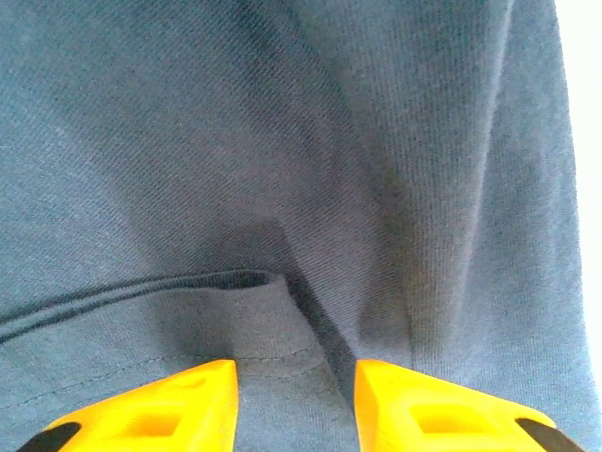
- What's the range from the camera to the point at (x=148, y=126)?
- ~83 mm
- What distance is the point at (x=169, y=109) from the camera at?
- ~83 mm
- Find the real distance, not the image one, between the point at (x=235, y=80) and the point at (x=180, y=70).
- ~11 mm
